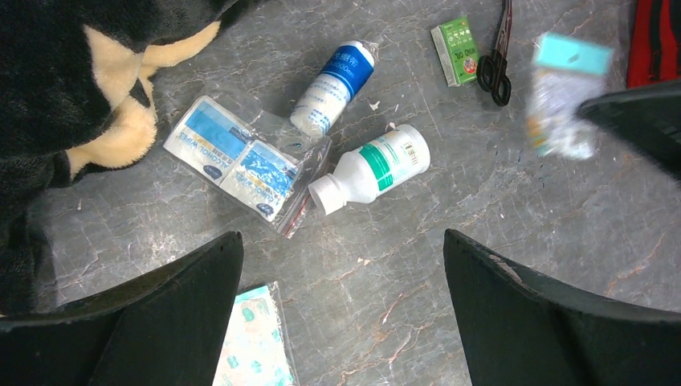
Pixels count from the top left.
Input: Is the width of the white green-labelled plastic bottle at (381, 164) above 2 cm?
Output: Yes.
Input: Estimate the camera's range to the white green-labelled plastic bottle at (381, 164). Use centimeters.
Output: Approximately 27.6 cm.
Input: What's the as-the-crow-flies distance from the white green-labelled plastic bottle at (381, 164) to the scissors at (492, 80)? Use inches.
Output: They're about 6.4 in apart.
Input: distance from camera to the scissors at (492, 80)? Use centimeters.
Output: That's 34.4 cm.
